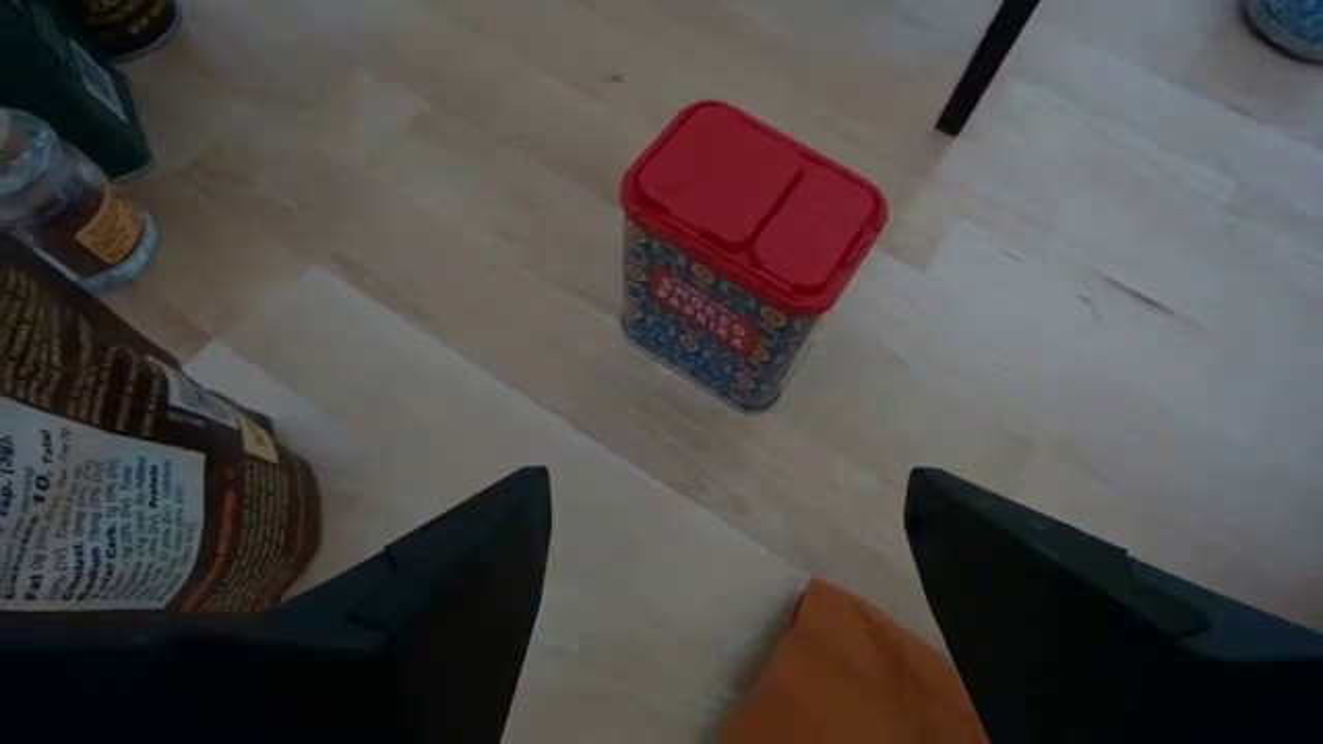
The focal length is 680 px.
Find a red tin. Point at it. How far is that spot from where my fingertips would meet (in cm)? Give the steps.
Where the fingertips would meet: at (733, 489), depth ≈ 10.9 cm
Red tin: at (749, 253), depth ≈ 17.9 cm
Forward = object depth − fingertip depth = 17.9 − 10.9 = 7.0 cm
Right of the fingertips ≈ 1.1 cm
Down from the fingertips ≈ -5.1 cm
Distance = √(forward² + right² + down²) = √(7.0² + 1.1² + (-5.1)²) = 8.7 cm
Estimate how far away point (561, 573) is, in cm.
21.9
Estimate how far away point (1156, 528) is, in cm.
23.9
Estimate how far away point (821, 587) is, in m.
0.211
